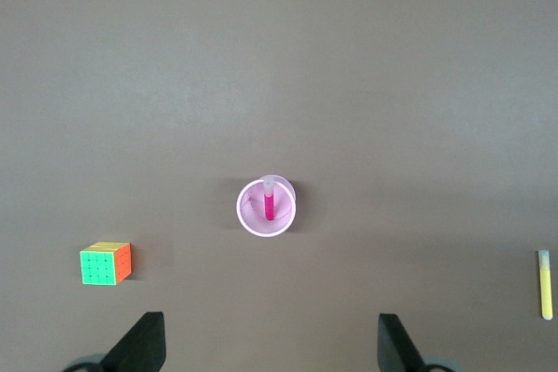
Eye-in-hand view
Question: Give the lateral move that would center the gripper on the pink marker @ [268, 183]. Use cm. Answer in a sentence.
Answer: With respect to the gripper tips, the lateral displacement of the pink marker @ [268, 183] is 3.2 centimetres left.

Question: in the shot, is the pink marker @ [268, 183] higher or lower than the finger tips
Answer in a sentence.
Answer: The pink marker @ [268, 183] is higher in the shot.

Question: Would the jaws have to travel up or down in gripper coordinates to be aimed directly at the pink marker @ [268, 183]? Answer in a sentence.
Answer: To aim directly at the pink marker @ [268, 183], the end effector must shift, in its own frame, up.

